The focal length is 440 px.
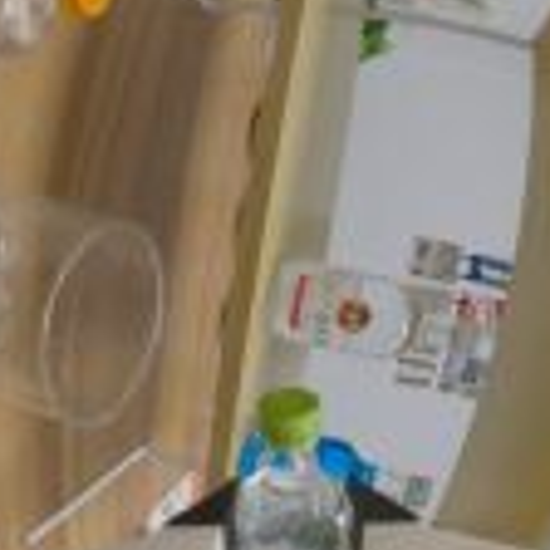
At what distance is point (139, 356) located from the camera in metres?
0.14

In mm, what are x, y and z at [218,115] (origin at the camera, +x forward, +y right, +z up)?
(465, -65, 183)

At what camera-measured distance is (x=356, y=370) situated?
202.4cm

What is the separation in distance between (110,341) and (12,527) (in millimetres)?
232

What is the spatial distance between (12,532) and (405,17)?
535 mm

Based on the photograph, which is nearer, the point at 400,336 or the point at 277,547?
the point at 277,547

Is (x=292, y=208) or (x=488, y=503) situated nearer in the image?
(x=292, y=208)

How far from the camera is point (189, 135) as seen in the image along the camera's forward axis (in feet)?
1.35

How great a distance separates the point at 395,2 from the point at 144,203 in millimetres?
1397

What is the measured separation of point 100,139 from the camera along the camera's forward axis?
28.2 cm

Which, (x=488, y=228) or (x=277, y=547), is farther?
(x=488, y=228)

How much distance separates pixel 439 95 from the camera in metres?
1.81

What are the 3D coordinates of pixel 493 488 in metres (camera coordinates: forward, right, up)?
(0.233, 0.145, -0.143)

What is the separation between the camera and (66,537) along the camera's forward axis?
0.30 m

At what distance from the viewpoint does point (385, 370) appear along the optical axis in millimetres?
1988

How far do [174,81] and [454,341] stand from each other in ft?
1.06

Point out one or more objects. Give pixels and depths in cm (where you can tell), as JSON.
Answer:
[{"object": "clear glass", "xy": [22, 297]}, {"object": "wooden table", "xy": [100, 193], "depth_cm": 29.8}, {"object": "green cap", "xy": [292, 419], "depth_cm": 9.6}, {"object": "red-and-white label", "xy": [331, 311], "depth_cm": 18.0}]

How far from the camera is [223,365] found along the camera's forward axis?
0.18 meters
